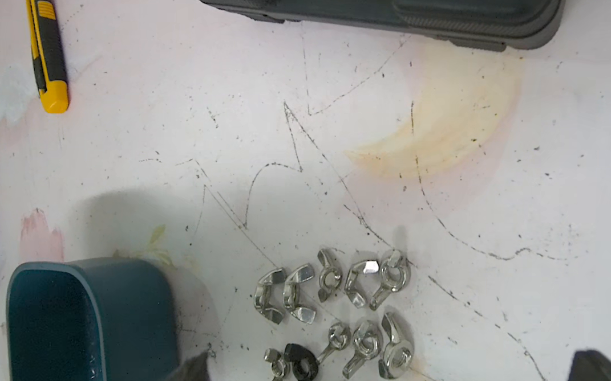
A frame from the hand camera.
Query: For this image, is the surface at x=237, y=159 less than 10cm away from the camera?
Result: No
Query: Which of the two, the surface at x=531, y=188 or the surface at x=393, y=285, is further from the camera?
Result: surface at x=393, y=285
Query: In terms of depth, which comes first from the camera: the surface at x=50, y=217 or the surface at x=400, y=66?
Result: surface at x=400, y=66
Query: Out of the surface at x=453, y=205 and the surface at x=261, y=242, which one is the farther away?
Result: surface at x=261, y=242
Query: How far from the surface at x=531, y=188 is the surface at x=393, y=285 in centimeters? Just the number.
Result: 10.2
